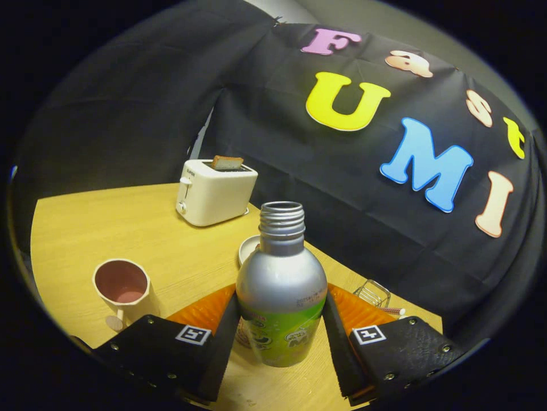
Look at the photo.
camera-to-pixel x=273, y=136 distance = 29.1 inches
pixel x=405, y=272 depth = 20.3 inches
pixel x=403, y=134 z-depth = 19.4 inches
